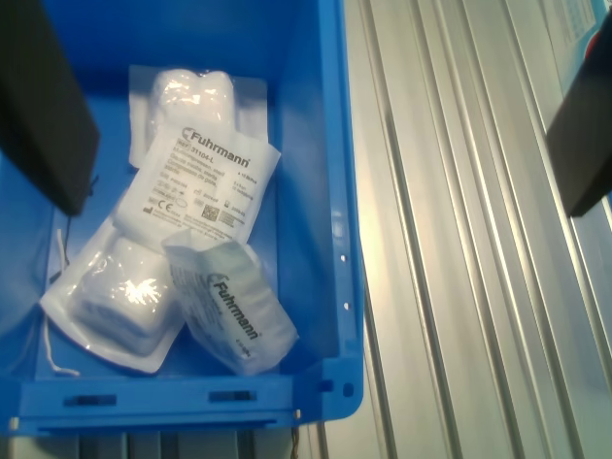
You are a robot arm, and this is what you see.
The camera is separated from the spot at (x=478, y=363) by 37.5 centimetres.
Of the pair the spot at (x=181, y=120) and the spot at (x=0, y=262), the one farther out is the spot at (x=181, y=120).
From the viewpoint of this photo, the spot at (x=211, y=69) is 37.9 centimetres away.
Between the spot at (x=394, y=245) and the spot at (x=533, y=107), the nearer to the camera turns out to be the spot at (x=394, y=245).
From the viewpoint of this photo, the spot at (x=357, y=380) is 23.3 centimetres away.
